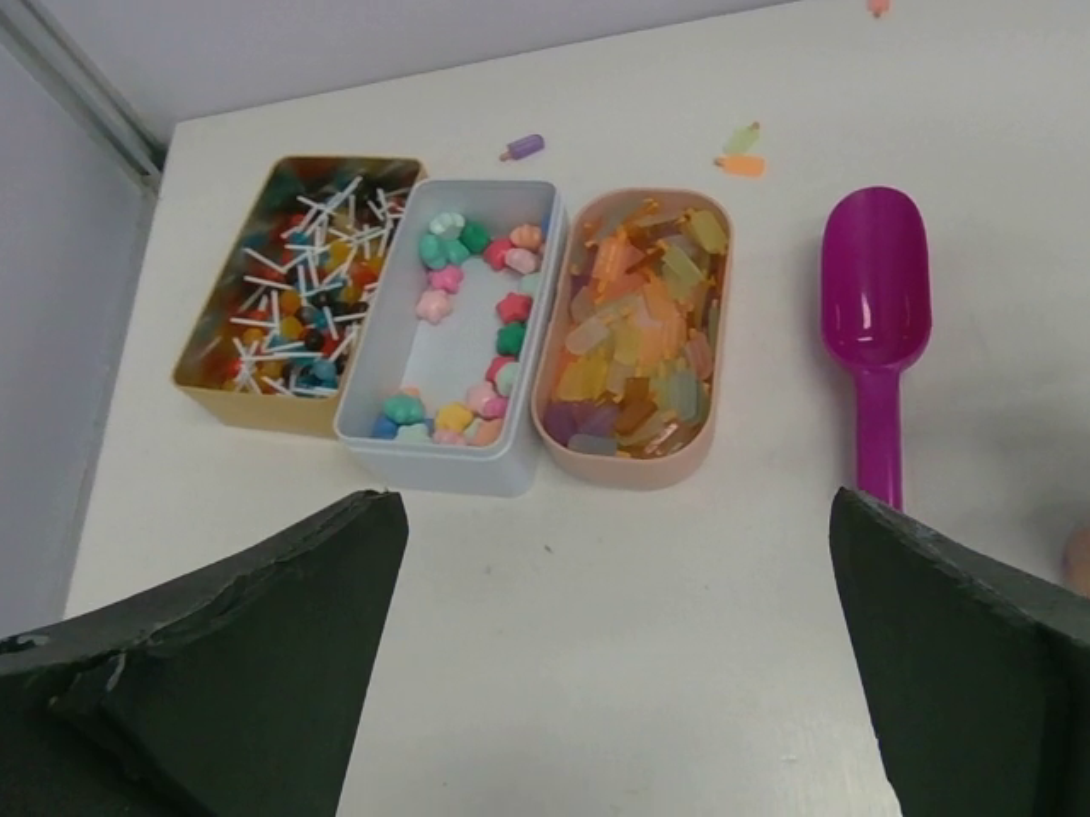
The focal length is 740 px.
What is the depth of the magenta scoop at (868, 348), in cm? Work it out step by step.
True size ≈ 5.0 cm
Endpoints: (828, 348), (923, 348)
Size in the image = 923 − 828 = 95 px
Depth = focal length × true size / size in the image = 740 × 5.0 / 95 = 38.9 cm
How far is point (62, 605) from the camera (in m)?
0.451
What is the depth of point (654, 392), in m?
0.426
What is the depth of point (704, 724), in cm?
36.2
